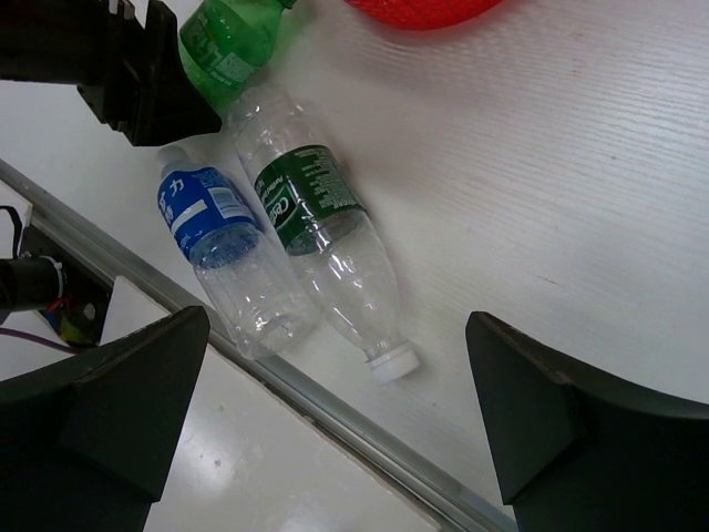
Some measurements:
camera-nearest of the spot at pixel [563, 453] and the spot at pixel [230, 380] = The spot at pixel [563, 453]
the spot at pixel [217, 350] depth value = 417 mm
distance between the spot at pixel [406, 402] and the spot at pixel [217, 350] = 195 mm
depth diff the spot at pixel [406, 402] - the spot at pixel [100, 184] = -174 mm
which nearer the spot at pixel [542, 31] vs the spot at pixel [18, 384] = The spot at pixel [18, 384]
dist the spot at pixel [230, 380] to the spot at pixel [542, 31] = 369 mm
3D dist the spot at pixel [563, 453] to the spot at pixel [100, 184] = 552 mm
